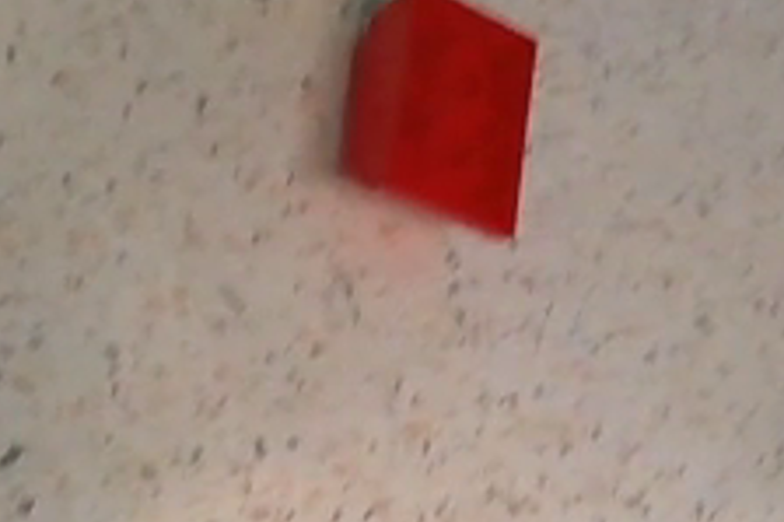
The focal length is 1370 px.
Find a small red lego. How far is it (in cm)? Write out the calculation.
Location: (442, 75)
Edges: (352, 97), (526, 117)
Size in pixels = √((526 − 352)² + (117 − 97)²) = 175 px
True size ≈ 3.7 cm
Distance from the camera = focal length × true size / size in pixels = 1370 × 3.7 / 175 = 29.0 cm
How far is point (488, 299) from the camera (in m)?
0.30
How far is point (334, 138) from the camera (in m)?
0.29
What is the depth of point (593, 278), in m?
0.32
